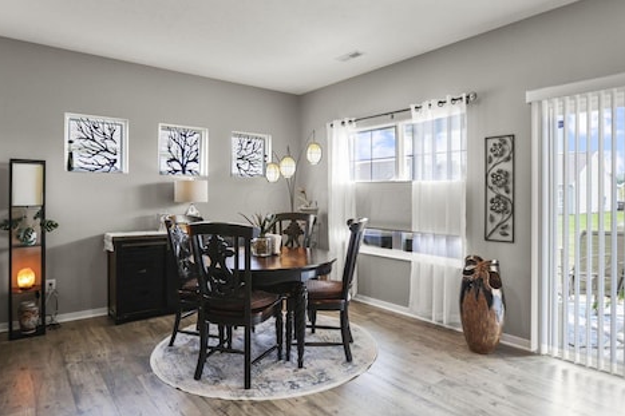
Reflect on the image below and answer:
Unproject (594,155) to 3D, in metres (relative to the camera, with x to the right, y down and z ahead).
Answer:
(2.07, -0.38, 2.95)

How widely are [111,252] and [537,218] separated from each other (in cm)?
404

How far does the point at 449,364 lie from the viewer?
3.14 meters

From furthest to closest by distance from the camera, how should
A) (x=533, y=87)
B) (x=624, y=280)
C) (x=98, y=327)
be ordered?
(x=98, y=327) → (x=533, y=87) → (x=624, y=280)

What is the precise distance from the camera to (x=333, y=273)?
5.28 meters

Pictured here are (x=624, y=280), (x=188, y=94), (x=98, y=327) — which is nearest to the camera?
(x=624, y=280)

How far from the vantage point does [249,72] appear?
5.04 m

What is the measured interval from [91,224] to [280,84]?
288cm

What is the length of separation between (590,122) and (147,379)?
367cm

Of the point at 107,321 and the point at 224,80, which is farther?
the point at 224,80

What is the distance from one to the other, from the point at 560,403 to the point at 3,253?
476 centimetres

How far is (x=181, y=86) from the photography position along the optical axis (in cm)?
506

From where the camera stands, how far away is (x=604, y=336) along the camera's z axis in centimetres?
295

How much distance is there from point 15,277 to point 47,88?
186cm

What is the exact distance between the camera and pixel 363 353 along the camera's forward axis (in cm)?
336

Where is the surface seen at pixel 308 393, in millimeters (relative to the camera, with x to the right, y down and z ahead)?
(-21, 1199, 2701)

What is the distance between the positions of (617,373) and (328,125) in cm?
395

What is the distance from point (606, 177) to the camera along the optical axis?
2877 mm

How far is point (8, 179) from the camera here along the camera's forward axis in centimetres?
403

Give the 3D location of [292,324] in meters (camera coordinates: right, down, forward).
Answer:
(-0.16, 0.97, 3.48)

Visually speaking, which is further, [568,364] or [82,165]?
[82,165]

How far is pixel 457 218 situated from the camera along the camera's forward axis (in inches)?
154

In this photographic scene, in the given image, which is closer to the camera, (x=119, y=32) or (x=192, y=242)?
(x=192, y=242)
